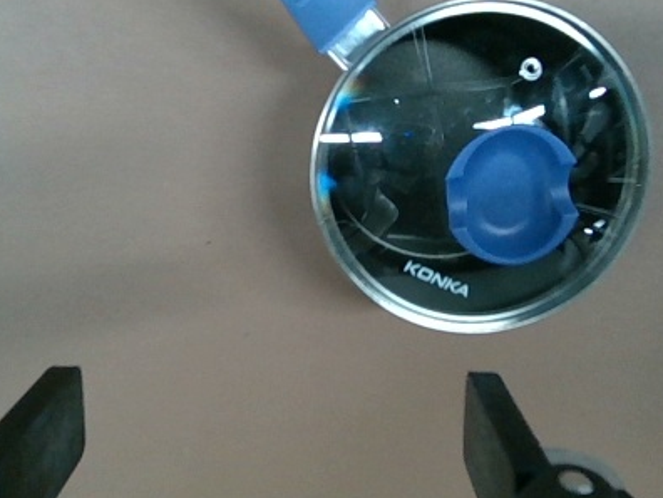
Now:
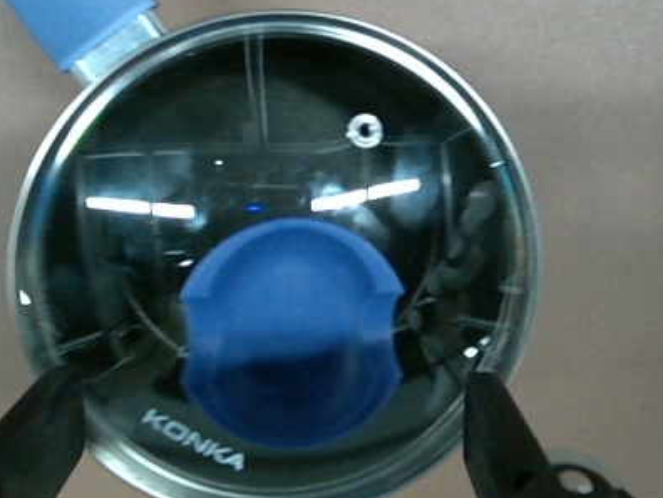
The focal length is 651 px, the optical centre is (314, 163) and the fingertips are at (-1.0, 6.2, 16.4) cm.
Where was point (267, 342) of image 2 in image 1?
[494, 202]
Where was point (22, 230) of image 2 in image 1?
[317, 158]
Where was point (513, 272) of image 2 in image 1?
[630, 158]
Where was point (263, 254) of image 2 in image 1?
[489, 148]
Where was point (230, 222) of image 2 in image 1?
[457, 135]
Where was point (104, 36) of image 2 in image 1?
[348, 27]
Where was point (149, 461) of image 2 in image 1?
[404, 301]
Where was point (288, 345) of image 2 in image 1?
[507, 202]
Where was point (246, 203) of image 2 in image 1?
[463, 124]
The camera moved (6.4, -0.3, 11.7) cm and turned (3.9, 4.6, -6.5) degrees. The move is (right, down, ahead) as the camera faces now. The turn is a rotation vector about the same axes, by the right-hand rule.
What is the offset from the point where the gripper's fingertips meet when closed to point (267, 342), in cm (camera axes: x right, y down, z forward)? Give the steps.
Same point in image 1: (494, 202)
Lens distortion: small
Without the rotation = (494, 202) rotated by (-3.9, -4.6, 6.5) degrees = (432, 263)
Disparity in x = 432 - 267 = 165 px
Pixels from centre = 432 - 314 = 118 px
Depth = (focal length * move right - pixels from centre * move ahead) / disparity = (651 * 6.4 - 118 * 11.7) / 165 = (4166.4 - 1380.6) / 165 = 2785.8 / 165 = 16.9 cm
Right of the camera = (x - centre x) * depth / focal length = (267 - 314) * 16.9 / 651 = -1.2 cm
Down from the camera = (y - centre y) * depth / focal length = (342 - 163) * 16.9 / 651 = 4.6 cm
Offset = (right, down, depth) - fingertips = (-1.2, 4.6, 16.9) - (-1.0, 6.2, 16.4) = (-0.2, -1.6, 0.5) cm
Between the fingers? maybe
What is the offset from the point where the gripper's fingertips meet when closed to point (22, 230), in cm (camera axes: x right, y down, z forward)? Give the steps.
Same point in image 1: (317, 158)
Lens distortion: small
Without the rotation = (317, 158) rotated by (-3.9, -4.6, 6.5) degrees = (263, 200)
Disparity in x = 263 - 22 = 241 px
Pixels from centre = 263 - 314 = -51 px
Depth = (focal length * move right - pixels from centre * move ahead) / disparity = (651 * 6.4 - (-51) * 11.7) / 241 = (4166.4 - (-596.7)) / 241 = 4763.1 / 241 = 19.8 cm
Right of the camera = (x - centre x) * depth / focal length = (22 - 314) * 19.8 / 651 = -8.9 cm
Down from the camera = (y - centre y) * depth / focal length = (230 - 163) * 19.8 / 651 = 2.0 cm
Offset = (right, down, depth) - fingertips = (-8.9, 2.0, 19.8) - (-1.0, 6.2, 16.4) = (-7.9, -4.2, 3.4) cm
Between the fingers? no
